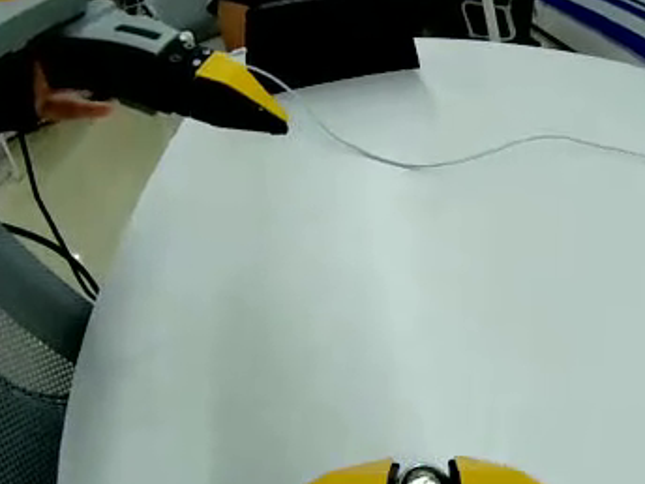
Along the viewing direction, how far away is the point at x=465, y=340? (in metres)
0.201 metres.
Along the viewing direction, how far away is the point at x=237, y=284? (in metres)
0.251 metres.
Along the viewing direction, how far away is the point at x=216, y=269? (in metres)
0.263 metres.
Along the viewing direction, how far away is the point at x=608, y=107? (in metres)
0.411 metres.
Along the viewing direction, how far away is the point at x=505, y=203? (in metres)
0.279 metres.
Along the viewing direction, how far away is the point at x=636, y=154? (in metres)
0.326 metres.
